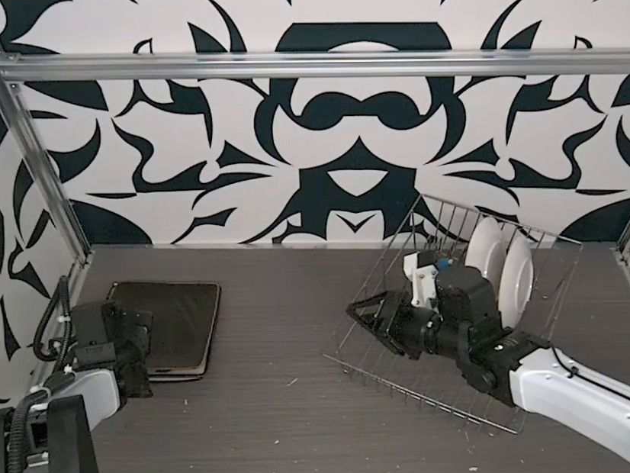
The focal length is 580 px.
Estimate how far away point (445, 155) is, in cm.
113.2
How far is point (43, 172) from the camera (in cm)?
111.3
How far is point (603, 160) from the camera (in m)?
1.13
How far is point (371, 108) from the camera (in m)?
1.04
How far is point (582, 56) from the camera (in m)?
0.98
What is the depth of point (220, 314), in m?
1.13
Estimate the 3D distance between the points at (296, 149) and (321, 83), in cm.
14.0
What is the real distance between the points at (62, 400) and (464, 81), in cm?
83.5
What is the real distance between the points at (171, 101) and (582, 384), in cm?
83.4
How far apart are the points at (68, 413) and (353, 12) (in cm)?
74.5
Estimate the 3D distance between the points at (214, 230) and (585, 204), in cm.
78.9
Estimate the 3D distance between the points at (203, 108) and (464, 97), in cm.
47.0
